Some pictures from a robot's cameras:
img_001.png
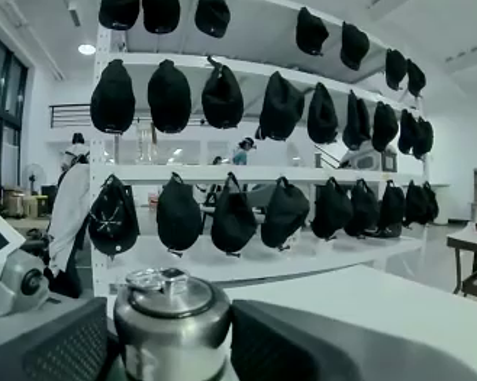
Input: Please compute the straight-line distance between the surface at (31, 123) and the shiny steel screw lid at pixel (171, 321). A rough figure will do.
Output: 638 centimetres
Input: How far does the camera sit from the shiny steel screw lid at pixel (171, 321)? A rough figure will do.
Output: 8 centimetres
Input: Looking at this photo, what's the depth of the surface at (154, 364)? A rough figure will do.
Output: 8 centimetres
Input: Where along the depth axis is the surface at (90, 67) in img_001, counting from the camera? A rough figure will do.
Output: 460 centimetres
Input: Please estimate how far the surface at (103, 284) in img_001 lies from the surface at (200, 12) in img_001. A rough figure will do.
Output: 108 centimetres
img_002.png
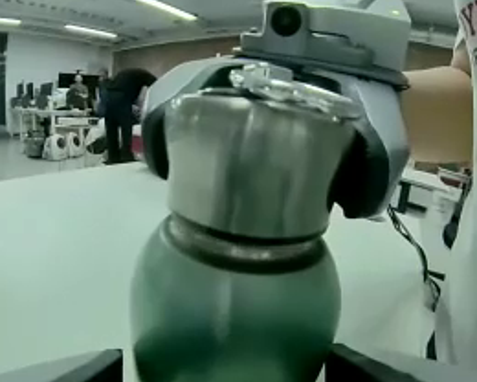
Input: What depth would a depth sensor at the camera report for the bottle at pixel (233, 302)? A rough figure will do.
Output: 7 centimetres
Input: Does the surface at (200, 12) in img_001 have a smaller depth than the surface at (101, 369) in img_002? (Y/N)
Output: N
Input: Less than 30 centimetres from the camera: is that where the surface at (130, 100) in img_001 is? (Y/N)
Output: N
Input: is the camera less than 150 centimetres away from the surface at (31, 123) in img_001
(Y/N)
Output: N
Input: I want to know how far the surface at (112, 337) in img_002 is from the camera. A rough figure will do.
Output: 15 centimetres
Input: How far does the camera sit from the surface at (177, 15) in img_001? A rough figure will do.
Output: 70 centimetres
